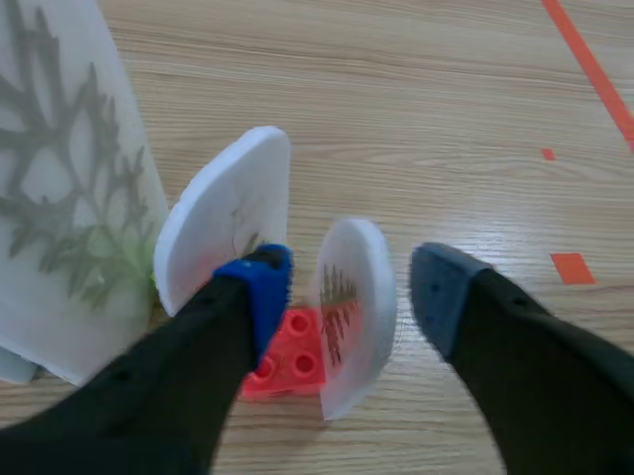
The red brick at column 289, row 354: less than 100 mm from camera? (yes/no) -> no
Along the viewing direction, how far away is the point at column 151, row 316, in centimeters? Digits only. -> 17.0
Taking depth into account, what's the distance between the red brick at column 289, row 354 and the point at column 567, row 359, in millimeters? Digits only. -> 96
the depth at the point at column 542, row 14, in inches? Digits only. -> 14.6
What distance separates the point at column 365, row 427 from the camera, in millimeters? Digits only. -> 165
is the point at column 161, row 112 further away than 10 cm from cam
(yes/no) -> yes
